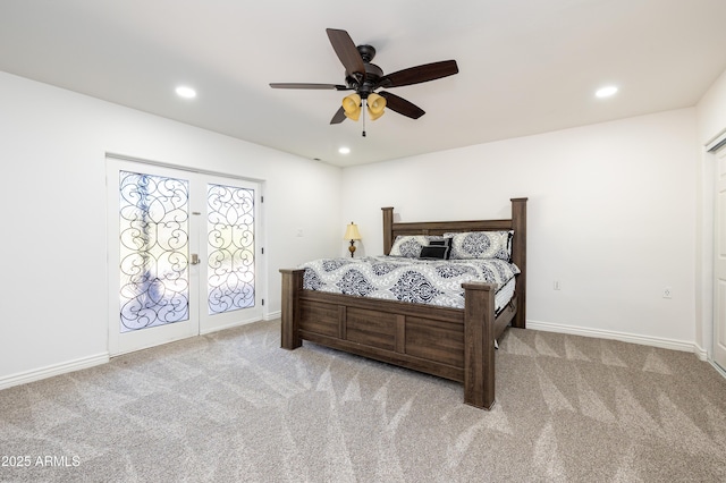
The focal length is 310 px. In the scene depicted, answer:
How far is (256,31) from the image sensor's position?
1997mm

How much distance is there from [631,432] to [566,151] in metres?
3.11

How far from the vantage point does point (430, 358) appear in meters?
2.43

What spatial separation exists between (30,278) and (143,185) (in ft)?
4.13

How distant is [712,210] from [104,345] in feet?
19.4

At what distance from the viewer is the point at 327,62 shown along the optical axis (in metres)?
2.34

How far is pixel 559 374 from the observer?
2.60 m

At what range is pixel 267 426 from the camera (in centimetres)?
190

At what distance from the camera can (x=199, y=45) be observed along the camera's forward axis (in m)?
2.16

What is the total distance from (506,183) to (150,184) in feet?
14.4

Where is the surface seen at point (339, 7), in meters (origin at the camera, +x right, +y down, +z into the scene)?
(-0.14, -1.37, 1.78)

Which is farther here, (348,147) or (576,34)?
(348,147)

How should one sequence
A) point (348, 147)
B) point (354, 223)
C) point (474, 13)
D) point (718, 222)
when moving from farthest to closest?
point (354, 223) > point (348, 147) > point (718, 222) > point (474, 13)

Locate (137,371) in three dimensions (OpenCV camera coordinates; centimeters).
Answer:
(-201, 116, 273)

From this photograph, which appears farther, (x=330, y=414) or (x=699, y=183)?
(x=699, y=183)

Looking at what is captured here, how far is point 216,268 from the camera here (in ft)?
13.0

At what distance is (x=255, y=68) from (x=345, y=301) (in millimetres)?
2136

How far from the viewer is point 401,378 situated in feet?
8.38

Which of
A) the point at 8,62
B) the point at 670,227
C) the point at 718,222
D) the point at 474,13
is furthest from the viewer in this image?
the point at 670,227

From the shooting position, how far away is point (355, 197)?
5.64 meters

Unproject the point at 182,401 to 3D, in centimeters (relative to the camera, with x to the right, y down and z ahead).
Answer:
(-131, 116, 221)

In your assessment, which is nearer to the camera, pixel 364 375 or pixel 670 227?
pixel 364 375

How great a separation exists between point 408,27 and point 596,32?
1.23 metres
